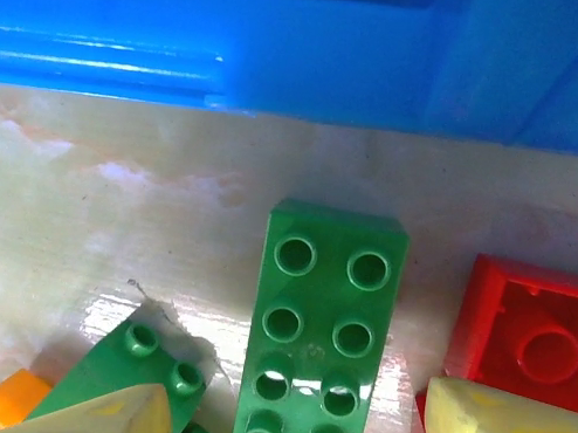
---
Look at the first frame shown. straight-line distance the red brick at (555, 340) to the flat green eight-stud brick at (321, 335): 2.0in
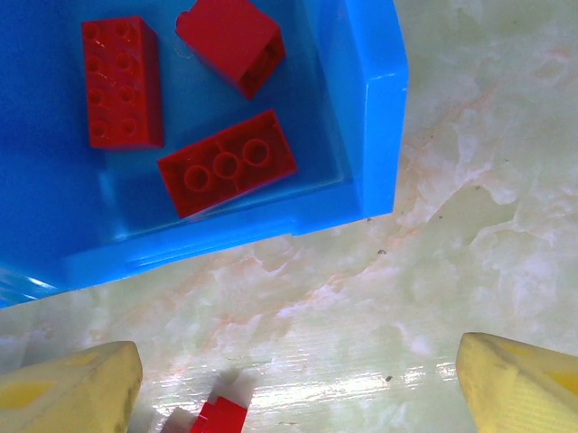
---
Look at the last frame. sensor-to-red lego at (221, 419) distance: 7.4in
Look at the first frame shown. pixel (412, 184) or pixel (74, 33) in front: pixel (74, 33)
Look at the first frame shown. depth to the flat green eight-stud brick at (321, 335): 4.1in
